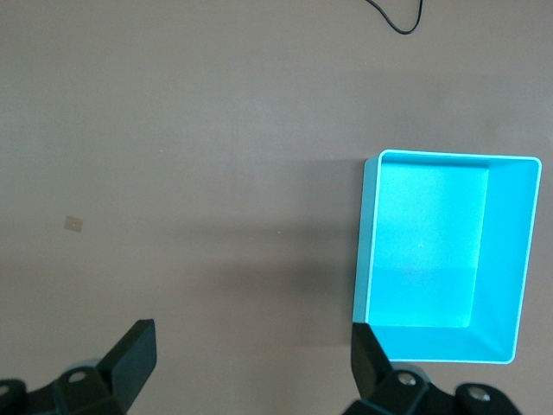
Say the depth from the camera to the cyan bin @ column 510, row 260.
0.520 m
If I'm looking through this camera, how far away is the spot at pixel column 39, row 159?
0.553 m
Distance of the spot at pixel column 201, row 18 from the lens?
0.535 m
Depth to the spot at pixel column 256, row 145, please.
0.560 m
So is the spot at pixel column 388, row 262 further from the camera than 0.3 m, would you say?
yes
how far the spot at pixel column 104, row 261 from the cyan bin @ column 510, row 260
0.667 m
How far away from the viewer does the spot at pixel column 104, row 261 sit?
0.575 m
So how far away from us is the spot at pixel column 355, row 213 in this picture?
0.578 m
